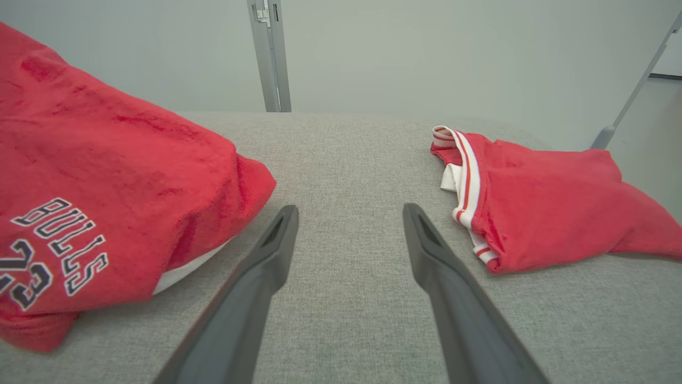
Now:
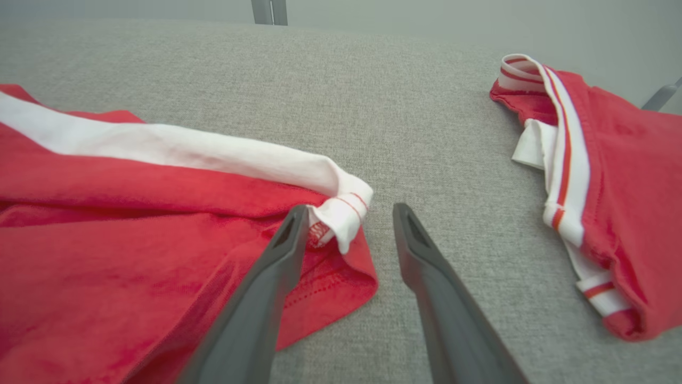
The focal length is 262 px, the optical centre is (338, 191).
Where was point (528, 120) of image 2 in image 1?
[448, 164]
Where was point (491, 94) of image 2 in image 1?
[431, 150]
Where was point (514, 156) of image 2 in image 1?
[441, 185]
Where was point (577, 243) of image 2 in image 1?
[470, 227]
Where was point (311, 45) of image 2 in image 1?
[313, 127]
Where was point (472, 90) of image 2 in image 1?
[419, 149]
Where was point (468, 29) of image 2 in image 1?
[431, 101]
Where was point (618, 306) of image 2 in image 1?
[491, 257]
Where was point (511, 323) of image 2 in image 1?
hidden
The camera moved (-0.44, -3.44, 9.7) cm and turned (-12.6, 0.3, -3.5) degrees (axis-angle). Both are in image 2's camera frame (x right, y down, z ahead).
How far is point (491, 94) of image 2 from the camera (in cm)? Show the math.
In image 1: (431, 150)
Lens distortion: small
Without the rotation = (431, 150) rotated by (12.6, -0.3, 3.5) degrees = (439, 94)
Parallax in x = 439 - 491 = -52 px
Pixels from centre = 439 - 338 = 101 px
Depth = (focal length * move right - pixels from centre * move ahead) / parallax = (262 * (-0.44) - 101 * 9.7) / (-52) = (-115.28 - 979.7) / (-52) = -1094.98 / (-52) = 21.1 cm
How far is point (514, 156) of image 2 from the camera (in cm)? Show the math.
In image 1: (441, 185)
Lens distortion: small
Without the rotation = (441, 185) rotated by (12.6, -0.3, 3.5) degrees = (444, 133)
Parallax in x = 444 - 514 = -70 px
Pixels from centre = 444 - 338 = 106 px
Depth = (focal length * move right - pixels from centre * move ahead) / parallax = (262 * (-0.44) - 106 * 9.7) / (-70) = (-115.28 - 1028.2) / (-70) = -1143.48 / (-70) = 16.3 cm
